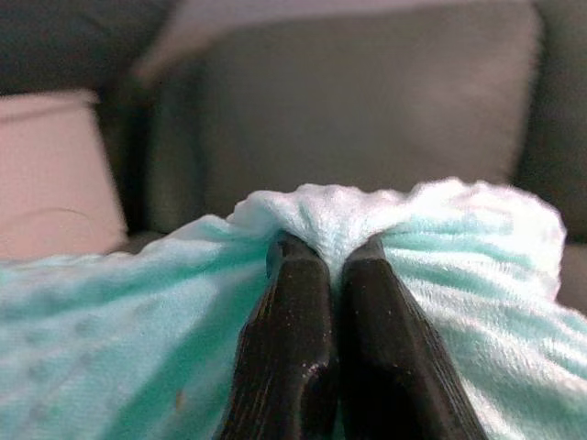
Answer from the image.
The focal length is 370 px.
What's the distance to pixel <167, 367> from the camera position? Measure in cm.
The distance between the lens and pixel <167, 367> is 9.2 centimeters.
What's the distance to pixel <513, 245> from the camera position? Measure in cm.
The distance between the lens and pixel <513, 245> is 11.9 centimeters.
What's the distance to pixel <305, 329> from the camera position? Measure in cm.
The distance between the lens and pixel <305, 329> is 6.0 centimeters.
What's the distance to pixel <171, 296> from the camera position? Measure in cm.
The distance between the lens and pixel <171, 296> is 10.8 centimeters.
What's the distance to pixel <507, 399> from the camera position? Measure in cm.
The distance between the lens and pixel <507, 399> is 7.2 centimeters.
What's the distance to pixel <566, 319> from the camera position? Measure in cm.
The distance between the lens and pixel <566, 319> is 8.9 centimeters.
